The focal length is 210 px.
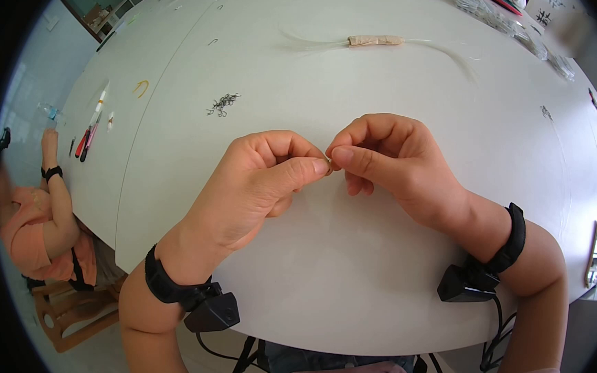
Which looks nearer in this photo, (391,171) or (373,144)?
(391,171)

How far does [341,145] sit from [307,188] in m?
0.072

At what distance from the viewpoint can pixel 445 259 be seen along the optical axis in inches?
6.67

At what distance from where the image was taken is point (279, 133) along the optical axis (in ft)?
0.509

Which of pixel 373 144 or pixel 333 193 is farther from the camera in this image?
pixel 333 193

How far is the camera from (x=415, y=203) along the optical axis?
0.411ft

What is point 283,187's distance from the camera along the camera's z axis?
13.4cm

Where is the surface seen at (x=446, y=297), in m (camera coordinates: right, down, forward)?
(0.131, 0.101, 0.136)

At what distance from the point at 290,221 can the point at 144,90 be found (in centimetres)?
38.6

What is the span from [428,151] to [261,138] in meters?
0.120

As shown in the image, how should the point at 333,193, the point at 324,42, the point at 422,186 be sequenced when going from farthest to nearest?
the point at 324,42 → the point at 333,193 → the point at 422,186

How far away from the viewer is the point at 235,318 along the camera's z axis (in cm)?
15.0

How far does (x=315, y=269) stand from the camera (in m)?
0.191

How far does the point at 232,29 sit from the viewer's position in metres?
0.288

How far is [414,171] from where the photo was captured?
12.0 centimetres

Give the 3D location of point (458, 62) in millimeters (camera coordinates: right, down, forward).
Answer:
(233, -189, 206)

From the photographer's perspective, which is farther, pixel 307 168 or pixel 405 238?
pixel 405 238

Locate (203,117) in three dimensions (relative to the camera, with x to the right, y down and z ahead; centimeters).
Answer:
(-12.7, -9.0, 25.0)

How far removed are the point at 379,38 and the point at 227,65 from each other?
22.0 centimetres

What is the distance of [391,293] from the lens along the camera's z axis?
0.174 metres

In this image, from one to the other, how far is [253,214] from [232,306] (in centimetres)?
9.2

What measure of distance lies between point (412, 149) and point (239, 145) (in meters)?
0.124

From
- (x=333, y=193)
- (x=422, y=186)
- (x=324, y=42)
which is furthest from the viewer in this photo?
(x=324, y=42)
